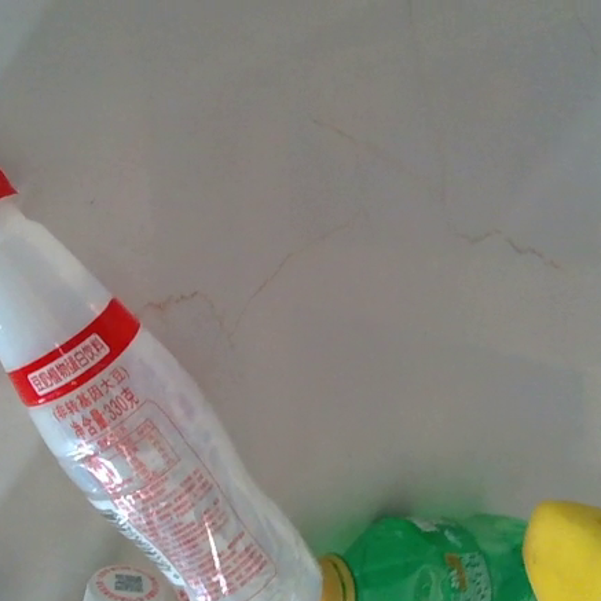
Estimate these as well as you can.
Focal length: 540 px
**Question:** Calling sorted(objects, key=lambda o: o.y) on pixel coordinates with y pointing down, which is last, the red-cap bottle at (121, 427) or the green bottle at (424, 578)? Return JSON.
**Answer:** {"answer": "the green bottle"}

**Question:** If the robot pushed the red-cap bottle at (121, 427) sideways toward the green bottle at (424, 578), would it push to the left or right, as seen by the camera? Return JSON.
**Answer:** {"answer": "right"}

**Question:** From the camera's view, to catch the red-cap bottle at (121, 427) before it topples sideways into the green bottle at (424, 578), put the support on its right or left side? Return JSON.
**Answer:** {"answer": "right"}

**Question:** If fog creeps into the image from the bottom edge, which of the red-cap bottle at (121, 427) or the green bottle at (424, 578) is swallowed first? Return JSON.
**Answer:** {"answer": "the green bottle"}

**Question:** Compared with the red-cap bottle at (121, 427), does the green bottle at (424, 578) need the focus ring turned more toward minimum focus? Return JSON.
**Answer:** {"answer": "no"}

